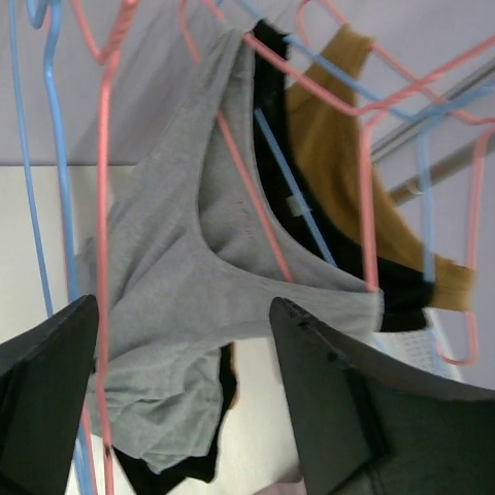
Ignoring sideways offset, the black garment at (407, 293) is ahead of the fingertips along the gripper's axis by 4.0 in.
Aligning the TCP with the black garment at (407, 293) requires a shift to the right.
